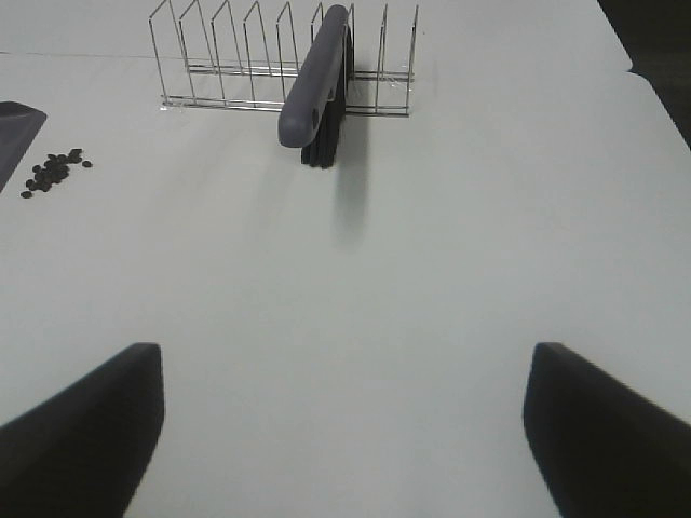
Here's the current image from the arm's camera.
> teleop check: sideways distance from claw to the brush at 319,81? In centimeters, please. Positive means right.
-1.5
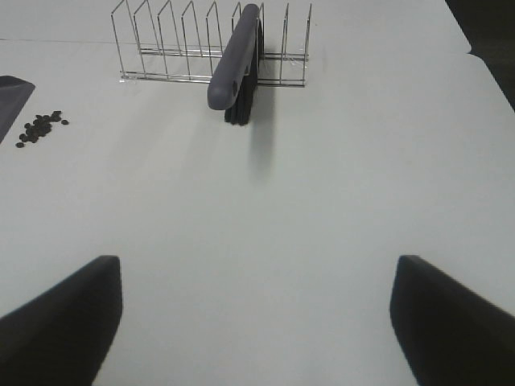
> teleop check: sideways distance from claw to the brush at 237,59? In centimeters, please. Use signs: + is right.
-1.5
